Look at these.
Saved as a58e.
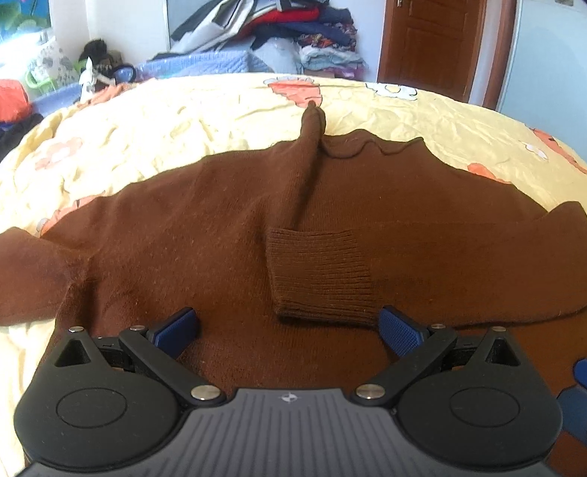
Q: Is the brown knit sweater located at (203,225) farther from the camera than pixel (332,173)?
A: No.
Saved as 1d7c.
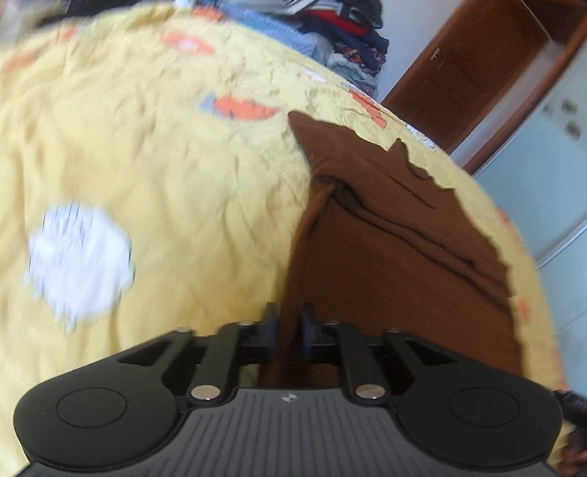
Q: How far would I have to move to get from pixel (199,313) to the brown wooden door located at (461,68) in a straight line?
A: 278.9 centimetres.
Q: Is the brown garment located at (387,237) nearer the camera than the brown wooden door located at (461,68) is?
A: Yes.
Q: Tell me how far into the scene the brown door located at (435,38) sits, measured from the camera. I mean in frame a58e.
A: 166.2 centimetres.
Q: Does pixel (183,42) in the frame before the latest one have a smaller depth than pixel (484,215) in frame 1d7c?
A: No.
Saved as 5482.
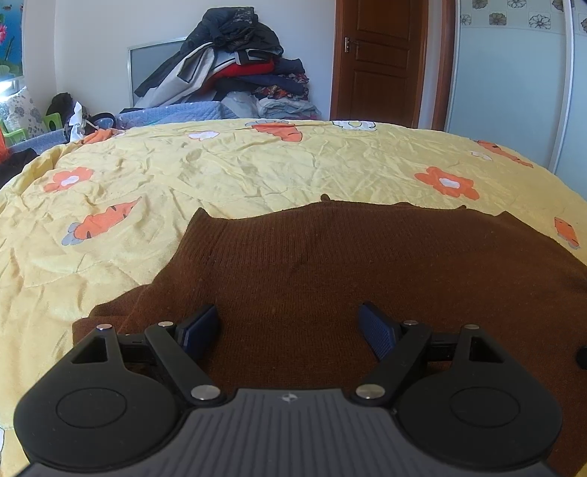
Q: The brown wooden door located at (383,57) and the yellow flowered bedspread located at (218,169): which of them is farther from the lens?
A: The brown wooden door.
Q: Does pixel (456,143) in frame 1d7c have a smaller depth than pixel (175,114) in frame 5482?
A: No.
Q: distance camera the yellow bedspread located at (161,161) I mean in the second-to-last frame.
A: 18.1 centimetres.
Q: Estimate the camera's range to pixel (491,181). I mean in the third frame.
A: 37.6 centimetres.
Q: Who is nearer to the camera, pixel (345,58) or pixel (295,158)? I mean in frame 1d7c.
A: Pixel (295,158).
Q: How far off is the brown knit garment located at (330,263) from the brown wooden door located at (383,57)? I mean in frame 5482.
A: 261.6 centimetres.
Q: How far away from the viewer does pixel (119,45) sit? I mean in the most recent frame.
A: 167.5 centimetres.
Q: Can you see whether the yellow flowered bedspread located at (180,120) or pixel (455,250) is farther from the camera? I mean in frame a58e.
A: The yellow flowered bedspread located at (180,120).
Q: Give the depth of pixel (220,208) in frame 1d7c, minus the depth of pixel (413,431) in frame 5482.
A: 14.0 centimetres.
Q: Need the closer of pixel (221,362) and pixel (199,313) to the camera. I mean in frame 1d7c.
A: Pixel (221,362).
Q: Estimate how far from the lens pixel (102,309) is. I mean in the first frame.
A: 13.7 centimetres.
